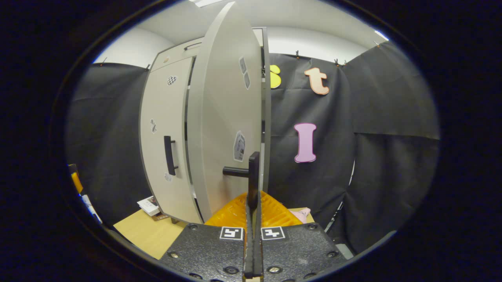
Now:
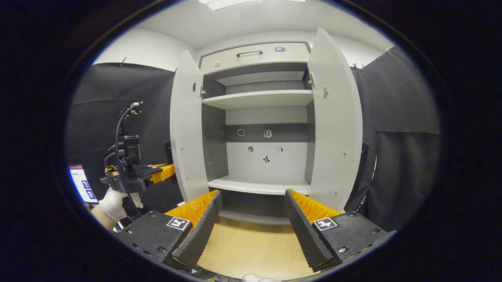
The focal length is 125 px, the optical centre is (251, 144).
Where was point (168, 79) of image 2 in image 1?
[138, 76]
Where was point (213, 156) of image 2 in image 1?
hidden
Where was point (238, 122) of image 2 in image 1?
hidden
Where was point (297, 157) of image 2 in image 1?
hidden
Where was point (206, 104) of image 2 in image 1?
hidden
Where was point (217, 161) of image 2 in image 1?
hidden
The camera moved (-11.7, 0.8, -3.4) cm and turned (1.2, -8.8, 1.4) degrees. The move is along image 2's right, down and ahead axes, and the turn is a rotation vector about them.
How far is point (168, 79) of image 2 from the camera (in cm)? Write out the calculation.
In image 1: (138, 76)
Lens distortion: too large to triangulate
Depth by eye ≈ 56.3 cm
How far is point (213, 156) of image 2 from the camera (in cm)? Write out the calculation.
In image 1: hidden, so can't triangulate
Depth by eye ≈ 49.1 cm
